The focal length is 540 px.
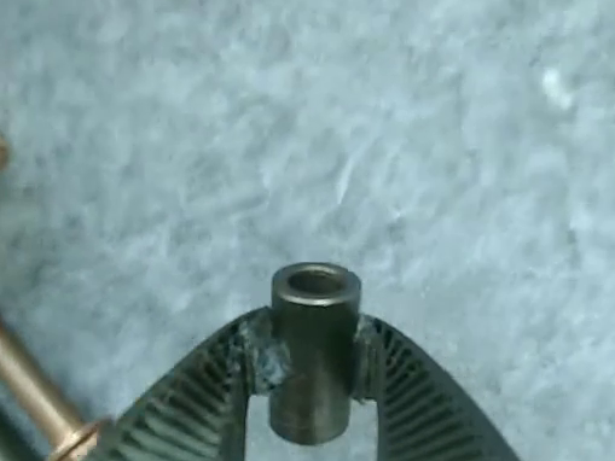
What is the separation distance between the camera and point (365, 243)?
138 millimetres

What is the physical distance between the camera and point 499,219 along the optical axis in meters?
0.129

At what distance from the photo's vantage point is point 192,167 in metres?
0.147

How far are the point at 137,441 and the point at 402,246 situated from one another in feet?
0.248

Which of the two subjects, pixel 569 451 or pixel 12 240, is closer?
pixel 569 451

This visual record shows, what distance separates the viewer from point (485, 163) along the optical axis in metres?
0.128

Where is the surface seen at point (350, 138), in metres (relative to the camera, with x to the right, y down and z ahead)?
(0.011, -0.023, 0.135)

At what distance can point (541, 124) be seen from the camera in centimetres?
12.4

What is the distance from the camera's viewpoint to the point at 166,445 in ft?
0.280

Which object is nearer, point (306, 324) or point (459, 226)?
point (306, 324)

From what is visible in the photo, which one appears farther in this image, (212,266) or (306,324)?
(212,266)

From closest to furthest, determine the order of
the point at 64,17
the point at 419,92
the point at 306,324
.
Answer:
the point at 306,324 < the point at 419,92 < the point at 64,17

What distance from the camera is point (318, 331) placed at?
0.107 m

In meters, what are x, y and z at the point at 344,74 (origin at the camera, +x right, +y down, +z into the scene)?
(0.009, -0.039, 0.134)

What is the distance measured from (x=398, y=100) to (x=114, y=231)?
0.086 m

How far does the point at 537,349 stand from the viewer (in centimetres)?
13.0

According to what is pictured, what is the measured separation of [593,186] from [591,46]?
3.2 centimetres

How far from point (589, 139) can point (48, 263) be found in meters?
0.148

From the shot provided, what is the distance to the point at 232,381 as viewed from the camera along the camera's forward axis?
101 mm

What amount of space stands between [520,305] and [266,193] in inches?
2.74

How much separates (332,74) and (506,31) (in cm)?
4.2

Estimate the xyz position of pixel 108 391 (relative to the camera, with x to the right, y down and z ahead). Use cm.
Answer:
(-5.8, 4.7, 16.3)

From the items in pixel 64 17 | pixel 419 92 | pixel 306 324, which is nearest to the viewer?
pixel 306 324
